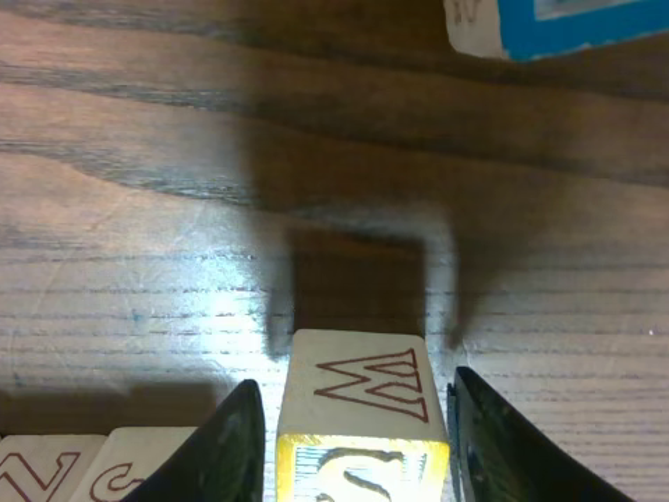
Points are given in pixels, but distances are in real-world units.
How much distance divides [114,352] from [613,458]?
13.0 cm

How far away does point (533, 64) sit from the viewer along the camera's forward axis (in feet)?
0.256

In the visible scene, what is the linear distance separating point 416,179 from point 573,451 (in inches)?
3.38

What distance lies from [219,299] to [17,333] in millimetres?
50

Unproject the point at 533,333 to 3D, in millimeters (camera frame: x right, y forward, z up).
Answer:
(45, 101, -19)

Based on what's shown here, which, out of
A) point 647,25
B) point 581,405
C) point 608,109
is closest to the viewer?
point 647,25

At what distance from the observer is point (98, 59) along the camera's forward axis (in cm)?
8.1

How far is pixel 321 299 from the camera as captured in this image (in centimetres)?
10.0

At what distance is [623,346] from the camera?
10.2 centimetres

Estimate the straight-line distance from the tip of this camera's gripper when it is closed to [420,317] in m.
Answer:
0.027

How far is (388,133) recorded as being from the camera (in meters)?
0.084

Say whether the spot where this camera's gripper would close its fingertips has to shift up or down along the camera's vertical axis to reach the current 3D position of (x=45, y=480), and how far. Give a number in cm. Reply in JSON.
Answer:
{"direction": "down", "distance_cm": 2.0}

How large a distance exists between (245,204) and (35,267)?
50mm

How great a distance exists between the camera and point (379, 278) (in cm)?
9.7

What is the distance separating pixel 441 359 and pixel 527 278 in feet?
0.089

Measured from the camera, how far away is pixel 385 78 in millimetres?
80

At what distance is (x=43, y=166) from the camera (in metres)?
0.090

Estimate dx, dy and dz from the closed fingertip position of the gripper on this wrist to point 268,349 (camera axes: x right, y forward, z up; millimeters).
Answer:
(-18, 11, 11)

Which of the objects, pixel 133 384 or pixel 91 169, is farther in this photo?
pixel 133 384

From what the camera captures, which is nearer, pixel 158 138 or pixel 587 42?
pixel 587 42

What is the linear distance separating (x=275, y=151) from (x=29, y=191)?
5.1 centimetres

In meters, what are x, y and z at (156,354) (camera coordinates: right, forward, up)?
(-0.042, 0.108, -0.025)

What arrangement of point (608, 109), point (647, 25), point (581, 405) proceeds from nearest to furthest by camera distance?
point (647, 25) → point (608, 109) → point (581, 405)

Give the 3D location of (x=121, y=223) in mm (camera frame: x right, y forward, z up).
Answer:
(-44, 94, 6)

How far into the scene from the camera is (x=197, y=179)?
0.090 metres

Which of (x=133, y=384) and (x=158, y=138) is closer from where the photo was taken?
(x=158, y=138)

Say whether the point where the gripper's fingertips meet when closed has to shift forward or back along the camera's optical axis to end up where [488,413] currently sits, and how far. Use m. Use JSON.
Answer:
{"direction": "back", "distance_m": 0.022}
